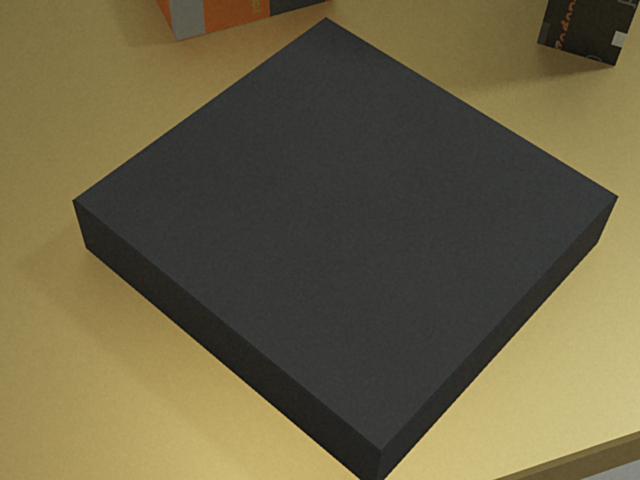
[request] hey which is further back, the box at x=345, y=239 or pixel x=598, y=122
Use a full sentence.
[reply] Of the box at x=345, y=239 and pixel x=598, y=122, the camera is farther from pixel x=598, y=122.
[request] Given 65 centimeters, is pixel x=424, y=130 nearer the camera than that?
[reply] Yes.
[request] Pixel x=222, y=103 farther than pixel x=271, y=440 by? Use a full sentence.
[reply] The additional distance from the camera to pixel x=222, y=103, beyond pixel x=271, y=440, is 5.5 centimeters.
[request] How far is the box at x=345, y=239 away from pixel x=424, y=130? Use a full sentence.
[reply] distance from the box at x=345, y=239 to pixel x=424, y=130 is roughly 6.6 centimeters
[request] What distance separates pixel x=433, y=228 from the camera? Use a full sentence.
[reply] From the viewpoint of this photo, pixel x=433, y=228 is 36.1 centimeters away.
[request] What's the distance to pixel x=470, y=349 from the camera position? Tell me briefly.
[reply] Judging by eye, pixel x=470, y=349 is 33.0 centimeters from the camera.
